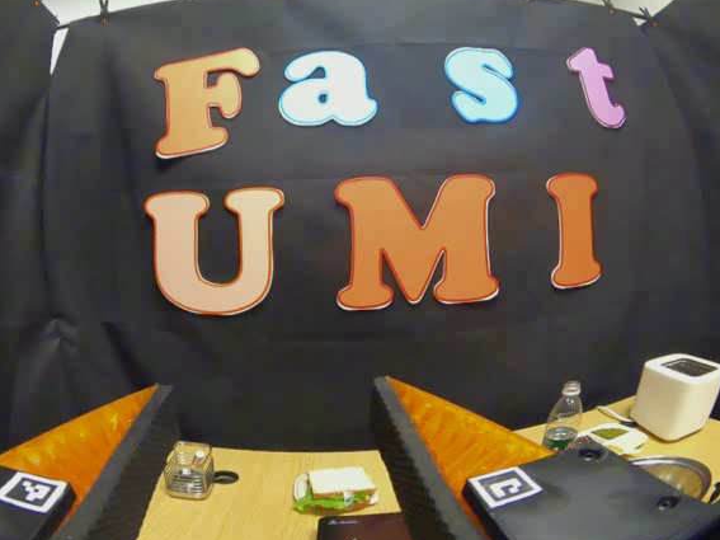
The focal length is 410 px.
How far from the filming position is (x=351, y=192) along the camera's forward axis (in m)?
0.837

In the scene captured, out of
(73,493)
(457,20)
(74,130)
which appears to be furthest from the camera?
(457,20)

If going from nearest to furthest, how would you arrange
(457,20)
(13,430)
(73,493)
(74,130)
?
(73,493) → (13,430) → (74,130) → (457,20)

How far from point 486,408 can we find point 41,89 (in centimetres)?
138.3

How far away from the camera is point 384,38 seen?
2.811ft

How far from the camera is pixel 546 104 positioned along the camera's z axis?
0.890 meters

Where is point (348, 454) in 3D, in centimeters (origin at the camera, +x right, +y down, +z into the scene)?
(-0.1, 45.7, 80.9)

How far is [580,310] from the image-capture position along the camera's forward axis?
3.026 feet

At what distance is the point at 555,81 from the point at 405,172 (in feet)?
1.774

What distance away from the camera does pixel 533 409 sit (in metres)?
0.918

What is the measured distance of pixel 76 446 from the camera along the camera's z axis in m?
0.087

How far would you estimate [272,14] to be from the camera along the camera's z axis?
2.727 feet

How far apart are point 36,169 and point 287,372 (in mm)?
768

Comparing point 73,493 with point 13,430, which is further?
point 13,430

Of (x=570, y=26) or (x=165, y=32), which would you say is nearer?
(x=165, y=32)

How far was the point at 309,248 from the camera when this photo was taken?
2.744 feet

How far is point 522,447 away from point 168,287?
853 millimetres

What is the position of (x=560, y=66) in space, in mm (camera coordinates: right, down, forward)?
(596, -580, 894)

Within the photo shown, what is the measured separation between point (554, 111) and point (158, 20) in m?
1.094

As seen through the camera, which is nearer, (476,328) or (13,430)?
(13,430)

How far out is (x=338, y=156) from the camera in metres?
0.840

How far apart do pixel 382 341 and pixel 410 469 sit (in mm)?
772

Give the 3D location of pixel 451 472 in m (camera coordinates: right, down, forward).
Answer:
(0.028, 0.062, 0.095)
